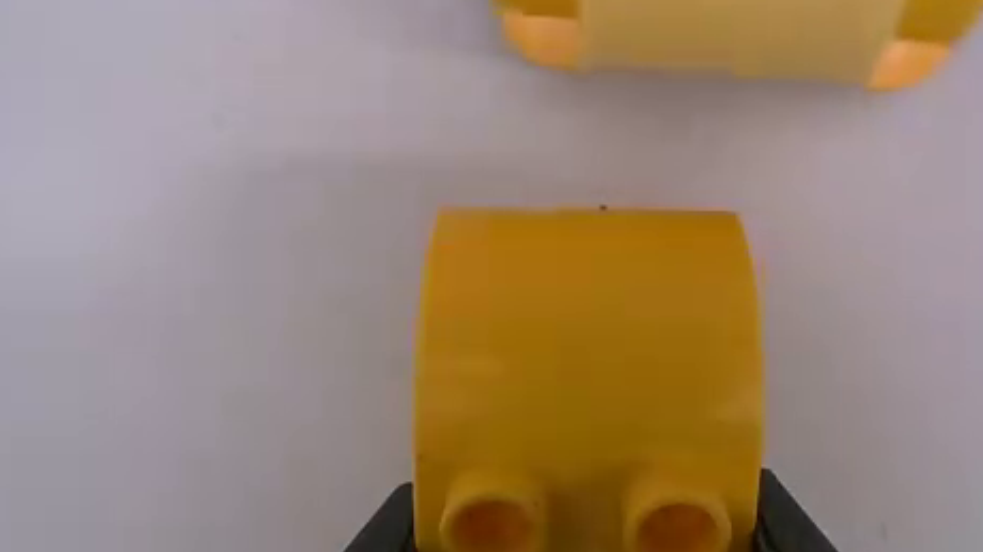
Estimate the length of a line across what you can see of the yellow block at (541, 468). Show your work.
Actual span ≈ 3.2 cm
Edges: (416, 468), (758, 468)
Span in the image = 758 - 416 = 342 px
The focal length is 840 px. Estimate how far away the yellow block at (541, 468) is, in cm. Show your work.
Depth = focal length * actual span / span in the image = 840 * 3.2 / 342 = 7.9 cm
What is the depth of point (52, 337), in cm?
12.6
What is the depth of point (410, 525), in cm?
8.0
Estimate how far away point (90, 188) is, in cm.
12.2
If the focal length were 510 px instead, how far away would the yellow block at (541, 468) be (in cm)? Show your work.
Depth = focal length * actual span / span in the image = 510 * 3.2 / 342 = 4.8 cm
